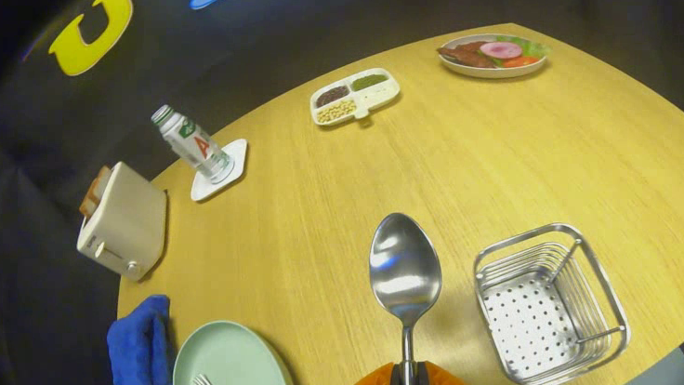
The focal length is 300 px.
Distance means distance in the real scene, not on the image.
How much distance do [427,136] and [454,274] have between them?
227 millimetres

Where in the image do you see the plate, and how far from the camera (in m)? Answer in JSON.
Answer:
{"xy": [246, 366], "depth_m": 0.270}

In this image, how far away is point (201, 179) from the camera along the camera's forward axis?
594mm

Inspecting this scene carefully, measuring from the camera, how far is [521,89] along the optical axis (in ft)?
1.308

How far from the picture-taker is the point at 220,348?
0.298m

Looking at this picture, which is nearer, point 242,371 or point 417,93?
point 242,371

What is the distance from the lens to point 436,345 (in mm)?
219

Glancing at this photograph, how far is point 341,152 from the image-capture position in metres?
0.449

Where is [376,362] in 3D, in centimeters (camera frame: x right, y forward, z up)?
(2.5, 23.1, -17.1)

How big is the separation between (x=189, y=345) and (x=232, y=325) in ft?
0.287

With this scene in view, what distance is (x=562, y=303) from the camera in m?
0.189

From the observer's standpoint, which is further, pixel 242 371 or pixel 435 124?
pixel 435 124

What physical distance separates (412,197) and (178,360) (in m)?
0.373

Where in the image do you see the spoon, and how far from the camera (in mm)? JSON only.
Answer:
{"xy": [405, 273], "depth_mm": 148}

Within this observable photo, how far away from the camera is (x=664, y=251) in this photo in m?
0.166

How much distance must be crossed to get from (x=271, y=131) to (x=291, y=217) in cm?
27.6

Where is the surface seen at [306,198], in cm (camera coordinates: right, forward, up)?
(-4.9, 41.3, -0.8)

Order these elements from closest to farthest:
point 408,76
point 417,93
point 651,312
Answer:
point 651,312
point 417,93
point 408,76

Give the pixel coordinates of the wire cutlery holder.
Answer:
[550,303]

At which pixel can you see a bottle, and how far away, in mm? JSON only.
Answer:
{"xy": [190, 142], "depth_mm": 488}

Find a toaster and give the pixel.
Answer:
(123, 220)

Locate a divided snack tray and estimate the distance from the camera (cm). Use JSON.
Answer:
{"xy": [355, 96], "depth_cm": 53.4}

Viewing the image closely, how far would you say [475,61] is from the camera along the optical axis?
0.463 m
